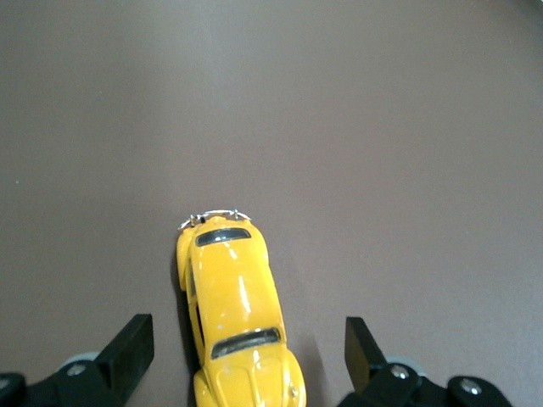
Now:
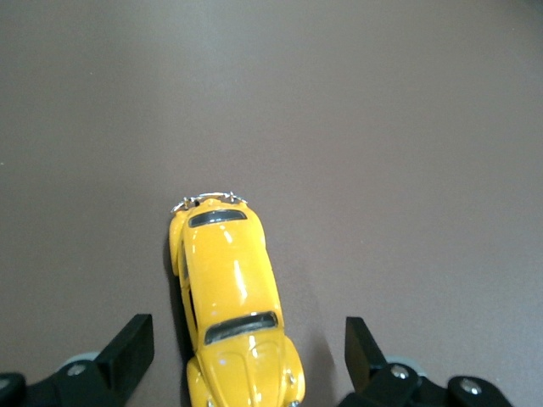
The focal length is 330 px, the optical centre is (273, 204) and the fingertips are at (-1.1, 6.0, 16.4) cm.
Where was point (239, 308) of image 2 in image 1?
[244, 325]
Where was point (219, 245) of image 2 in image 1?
[224, 262]
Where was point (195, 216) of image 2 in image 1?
[202, 235]
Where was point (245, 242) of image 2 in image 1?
[249, 260]
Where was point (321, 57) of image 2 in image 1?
[323, 72]
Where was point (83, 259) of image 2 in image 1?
[94, 275]
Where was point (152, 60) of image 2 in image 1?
[158, 78]
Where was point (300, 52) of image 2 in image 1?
[302, 68]
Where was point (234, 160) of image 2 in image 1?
[238, 177]
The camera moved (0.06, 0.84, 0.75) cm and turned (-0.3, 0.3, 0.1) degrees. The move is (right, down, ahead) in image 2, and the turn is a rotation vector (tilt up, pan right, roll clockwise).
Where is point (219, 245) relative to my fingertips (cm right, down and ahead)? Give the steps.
In image 1: (224, 262)
Lens distortion: small
Without the rotation = (224, 262) rotated by (0.3, -0.3, -0.1) degrees = (222, 260)
Shift in y = 260 - 245 = 15 px
Pixels from centre = 260 - 204 = 56 px
Depth = (focal length × move down - pixels from centre × move ahead) / shift = (330 × 0.84 - 56 × 0.75) / 15 = (277.2 - 42) / 15 = 235.2 / 15 = 15.7 cm
Right of the camera = (x - centre x) × depth / focal length = (219 - 273) × 15.7 / 330 = -2.6 cm
Down from the camera = (y - centre y) × depth / focal length = (245 - 204) × 15.7 / 330 = 2.0 cm
From the fingertips = (right, down, depth) - fingertips = (-2.6, 2.0, 15.7) - (-1.1, 6.0, 16.4) = (-1.5, -4.0, -0.7) cm
Would closing now pinch that exact spot? no
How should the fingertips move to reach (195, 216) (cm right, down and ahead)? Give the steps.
In image 1: (202, 235)
Lens distortion: small
Without the rotation = (202, 235) rotated by (0.3, -0.3, -0.1) degrees = (200, 233)
Shift in y = 233 - 216 = 17 px
Pixels from centre = 233 - 204 = 29 px
Depth = (focal length × move down - pixels from centre × move ahead) / shift = (330 × 0.84 - 29 × 0.75) / 17 = (277.2 - 21.75) / 17 = 255.45 / 17 = 15.0 cm
Right of the camera = (x - centre x) × depth / focal length = (195 - 273) × 15.0 / 330 = -3.5 cm
Down from the camera = (y - centre y) × depth / focal length = (216 - 204) × 15.0 / 330 = 0.5 cm
From the fingertips = (right, down, depth) - fingertips = (-3.5, 0.5, 15.0) - (-1.1, 6.0, 16.4) = (-2.4, -5.5, -1.4) cm
Would closing now pinch that exact spot? no
